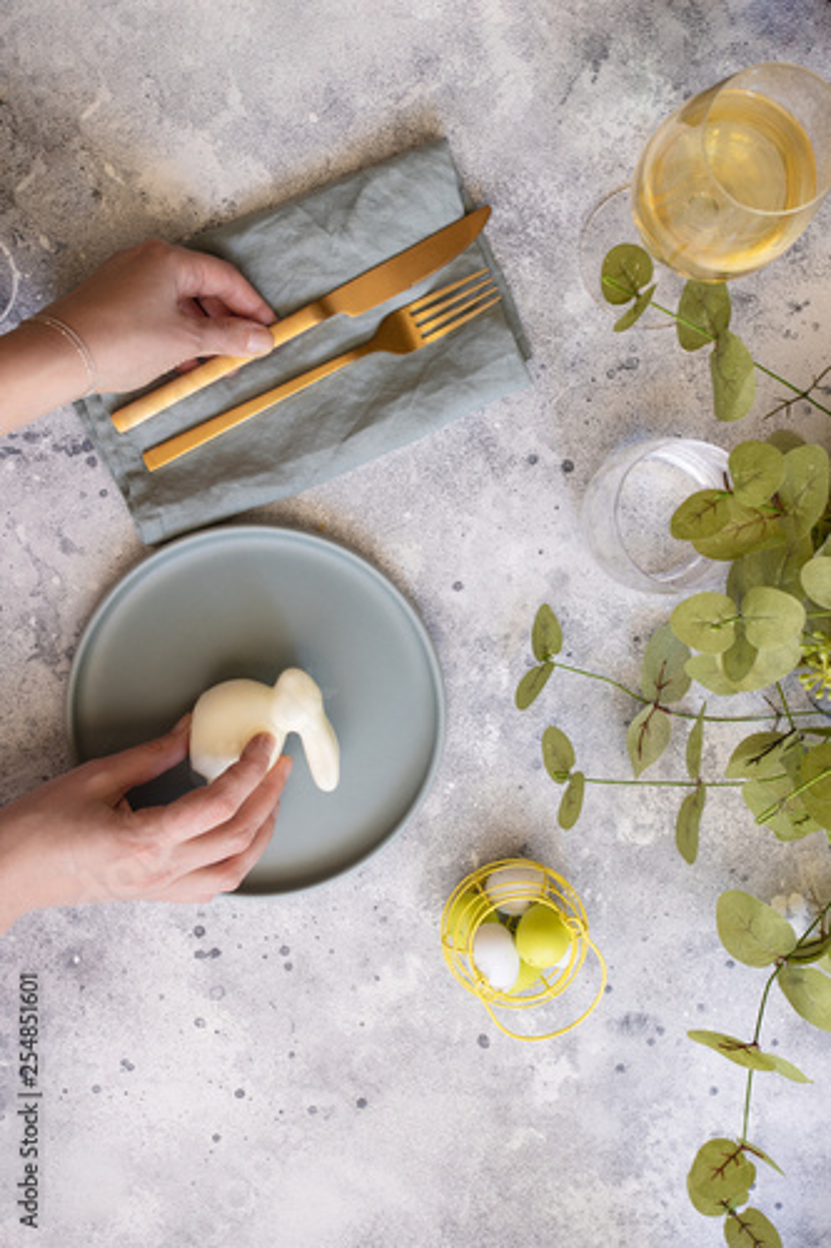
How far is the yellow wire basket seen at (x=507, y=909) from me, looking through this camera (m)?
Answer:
0.705 metres.
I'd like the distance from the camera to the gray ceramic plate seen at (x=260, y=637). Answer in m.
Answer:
0.695 metres.
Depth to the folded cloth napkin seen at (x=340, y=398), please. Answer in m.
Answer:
0.678 metres.
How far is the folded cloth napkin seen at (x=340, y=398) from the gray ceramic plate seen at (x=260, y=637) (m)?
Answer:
0.135 metres.
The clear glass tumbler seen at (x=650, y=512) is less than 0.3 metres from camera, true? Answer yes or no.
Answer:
No.
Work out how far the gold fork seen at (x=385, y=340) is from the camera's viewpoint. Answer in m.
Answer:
0.671 metres.
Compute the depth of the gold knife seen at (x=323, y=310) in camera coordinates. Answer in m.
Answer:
0.667 metres.
